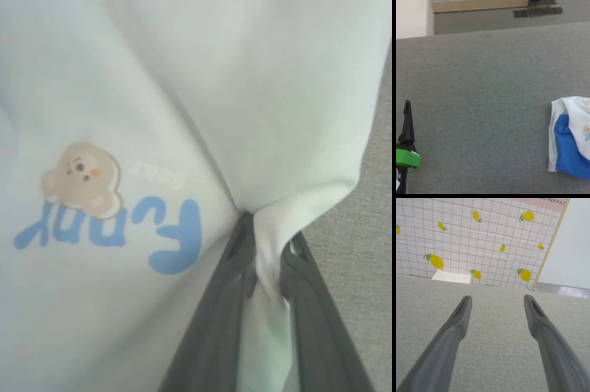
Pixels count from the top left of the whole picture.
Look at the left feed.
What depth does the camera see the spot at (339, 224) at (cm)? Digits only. 13.0
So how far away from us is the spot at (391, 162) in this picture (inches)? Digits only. 5.0
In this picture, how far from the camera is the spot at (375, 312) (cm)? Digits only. 13.6
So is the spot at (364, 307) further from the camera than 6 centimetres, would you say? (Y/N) Y
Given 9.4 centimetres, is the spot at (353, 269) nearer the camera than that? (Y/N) N
